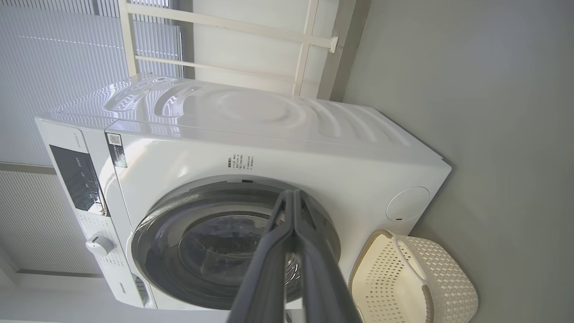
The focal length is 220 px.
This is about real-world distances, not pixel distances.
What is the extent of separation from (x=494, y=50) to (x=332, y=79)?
0.699 m

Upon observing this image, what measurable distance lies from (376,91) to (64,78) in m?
1.427

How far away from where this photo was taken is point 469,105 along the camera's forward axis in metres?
0.449

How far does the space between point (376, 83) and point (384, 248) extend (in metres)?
0.592

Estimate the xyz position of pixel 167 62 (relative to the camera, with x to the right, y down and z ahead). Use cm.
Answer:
(-56.5, -47.4, 101.2)

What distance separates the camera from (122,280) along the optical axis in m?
0.536

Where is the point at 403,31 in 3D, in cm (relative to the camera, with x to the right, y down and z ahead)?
(36.8, -41.9, 68.5)

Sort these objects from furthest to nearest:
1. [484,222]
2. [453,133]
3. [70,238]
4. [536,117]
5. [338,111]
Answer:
[70,238], [338,111], [453,133], [484,222], [536,117]

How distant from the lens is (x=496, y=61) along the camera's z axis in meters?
0.398

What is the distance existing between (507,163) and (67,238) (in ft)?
7.396

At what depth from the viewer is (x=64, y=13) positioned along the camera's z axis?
881 mm

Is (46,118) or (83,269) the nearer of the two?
(46,118)

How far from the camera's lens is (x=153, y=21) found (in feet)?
3.094

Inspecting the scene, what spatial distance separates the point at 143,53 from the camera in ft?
3.276

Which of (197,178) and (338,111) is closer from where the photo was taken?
(197,178)

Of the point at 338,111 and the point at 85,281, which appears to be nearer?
the point at 338,111

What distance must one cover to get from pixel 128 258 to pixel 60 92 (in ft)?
3.583

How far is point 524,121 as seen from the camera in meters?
0.346

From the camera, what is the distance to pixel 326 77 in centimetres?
110.4

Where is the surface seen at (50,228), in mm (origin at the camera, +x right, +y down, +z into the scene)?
(-1600, 440, 1396)

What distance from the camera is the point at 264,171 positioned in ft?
1.318

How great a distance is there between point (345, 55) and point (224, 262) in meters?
0.953

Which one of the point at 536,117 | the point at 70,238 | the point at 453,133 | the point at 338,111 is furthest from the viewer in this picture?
the point at 70,238
